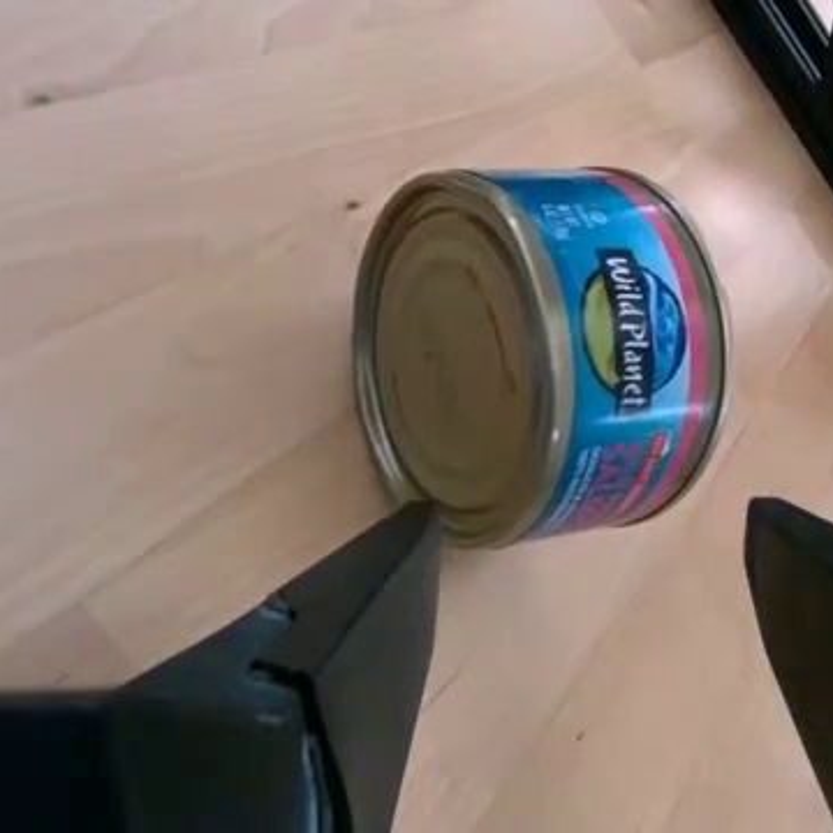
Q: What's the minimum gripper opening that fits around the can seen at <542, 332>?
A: 9 cm
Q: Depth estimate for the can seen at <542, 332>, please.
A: 13 cm
